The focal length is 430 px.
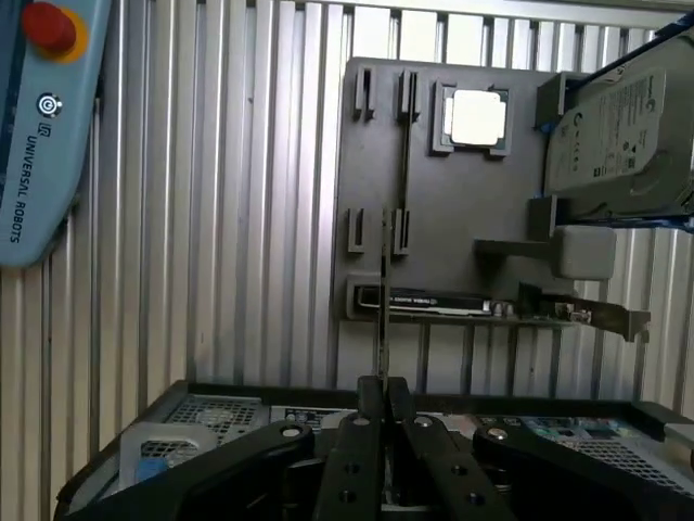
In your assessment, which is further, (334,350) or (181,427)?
(334,350)

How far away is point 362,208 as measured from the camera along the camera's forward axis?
35.0 cm

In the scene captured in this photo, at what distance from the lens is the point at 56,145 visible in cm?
30.5

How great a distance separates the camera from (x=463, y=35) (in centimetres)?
35.8

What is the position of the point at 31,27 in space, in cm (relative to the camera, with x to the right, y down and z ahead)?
(-20.7, -15.7, 27.8)

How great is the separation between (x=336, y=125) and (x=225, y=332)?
19.8 cm

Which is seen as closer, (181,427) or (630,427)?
(181,427)

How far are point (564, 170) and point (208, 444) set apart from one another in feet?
1.013

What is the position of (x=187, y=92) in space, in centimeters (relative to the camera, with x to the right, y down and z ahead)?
(-13.1, -14.2, 35.0)

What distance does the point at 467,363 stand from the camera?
37.7cm

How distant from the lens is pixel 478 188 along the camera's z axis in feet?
1.172

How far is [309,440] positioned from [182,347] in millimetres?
289

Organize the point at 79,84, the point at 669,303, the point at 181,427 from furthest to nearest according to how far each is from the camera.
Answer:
the point at 669,303, the point at 79,84, the point at 181,427

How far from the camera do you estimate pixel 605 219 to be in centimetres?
27.9

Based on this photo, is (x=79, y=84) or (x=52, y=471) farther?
(x=52, y=471)

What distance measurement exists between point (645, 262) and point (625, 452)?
0.562 ft

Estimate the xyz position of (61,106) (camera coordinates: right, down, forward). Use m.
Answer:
(-0.205, -0.114, 0.303)

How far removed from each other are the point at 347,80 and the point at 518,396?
0.312 meters

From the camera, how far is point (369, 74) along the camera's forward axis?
1.112ft

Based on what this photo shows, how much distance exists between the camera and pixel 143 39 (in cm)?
34.4

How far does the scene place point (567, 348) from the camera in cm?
38.0

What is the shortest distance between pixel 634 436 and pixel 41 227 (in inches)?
18.92

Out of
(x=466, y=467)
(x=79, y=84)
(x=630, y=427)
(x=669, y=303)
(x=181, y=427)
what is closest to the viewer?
(x=466, y=467)
